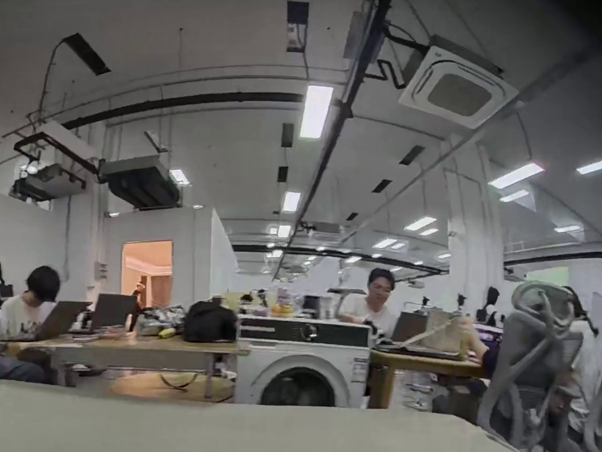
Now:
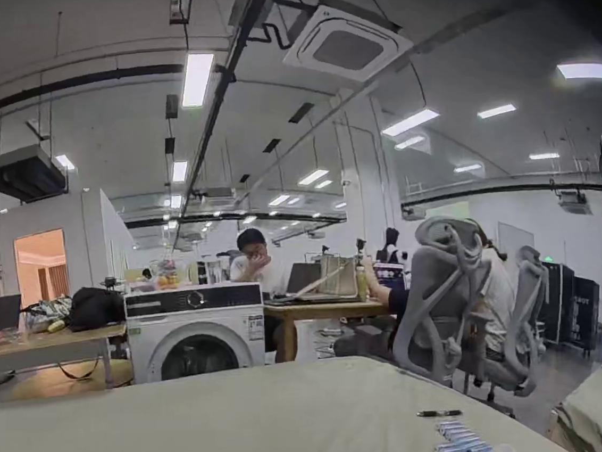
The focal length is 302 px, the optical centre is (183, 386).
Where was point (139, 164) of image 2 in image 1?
[250, 189]
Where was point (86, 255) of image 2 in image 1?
[191, 270]
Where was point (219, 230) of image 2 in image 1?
[321, 265]
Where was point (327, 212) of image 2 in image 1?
[429, 262]
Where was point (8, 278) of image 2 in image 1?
[112, 278]
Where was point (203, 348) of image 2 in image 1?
[301, 381]
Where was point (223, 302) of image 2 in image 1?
[333, 339]
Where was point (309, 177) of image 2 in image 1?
[416, 223]
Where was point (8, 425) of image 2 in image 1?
[113, 415]
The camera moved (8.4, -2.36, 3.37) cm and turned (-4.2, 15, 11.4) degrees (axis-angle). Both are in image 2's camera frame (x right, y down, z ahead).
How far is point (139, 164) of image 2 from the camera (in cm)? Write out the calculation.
In image 1: (250, 189)
Lens distortion: too large to triangulate
Estimated depth ≈ 592.7 cm
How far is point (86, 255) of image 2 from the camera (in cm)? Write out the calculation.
In image 1: (191, 270)
Lens distortion: too large to triangulate
Estimated depth ≈ 549.0 cm
